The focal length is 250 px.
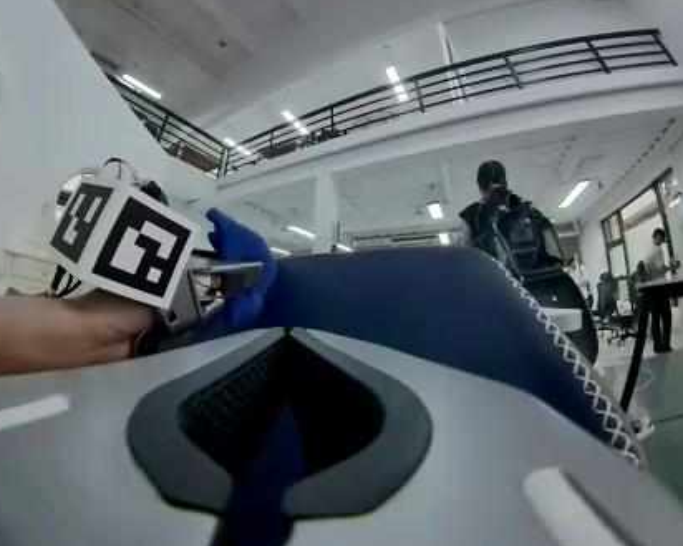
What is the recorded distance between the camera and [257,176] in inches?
148.69

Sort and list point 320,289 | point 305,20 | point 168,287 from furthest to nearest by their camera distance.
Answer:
point 305,20, point 320,289, point 168,287

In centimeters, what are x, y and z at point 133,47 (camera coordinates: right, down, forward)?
(-488.0, -521.3, 307.0)

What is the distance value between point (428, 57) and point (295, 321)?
6.247m

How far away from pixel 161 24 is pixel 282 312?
7065mm

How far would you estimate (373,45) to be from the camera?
3.273 m

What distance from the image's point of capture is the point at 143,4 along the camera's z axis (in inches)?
87.75

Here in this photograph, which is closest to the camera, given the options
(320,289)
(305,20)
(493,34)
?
(320,289)

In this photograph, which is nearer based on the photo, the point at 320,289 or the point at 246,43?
the point at 320,289

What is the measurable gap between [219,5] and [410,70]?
4486 millimetres

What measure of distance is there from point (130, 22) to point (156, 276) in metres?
7.281

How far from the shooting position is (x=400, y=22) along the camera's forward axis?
113.52 inches

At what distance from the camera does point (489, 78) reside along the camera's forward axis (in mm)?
2428

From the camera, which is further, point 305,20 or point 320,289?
point 305,20

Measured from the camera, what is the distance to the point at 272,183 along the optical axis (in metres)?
3.629

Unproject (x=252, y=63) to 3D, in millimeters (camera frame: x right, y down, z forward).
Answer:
(-1902, -4734, 4177)

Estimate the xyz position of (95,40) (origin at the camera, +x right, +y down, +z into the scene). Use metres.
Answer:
(-5.788, -5.284, 2.447)

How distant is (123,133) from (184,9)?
175.19 inches

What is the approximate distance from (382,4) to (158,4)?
477.8 centimetres

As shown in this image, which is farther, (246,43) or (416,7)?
(246,43)

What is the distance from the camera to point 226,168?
4.461 m

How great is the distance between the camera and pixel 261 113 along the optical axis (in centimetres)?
587.0

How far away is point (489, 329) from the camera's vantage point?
0.560ft
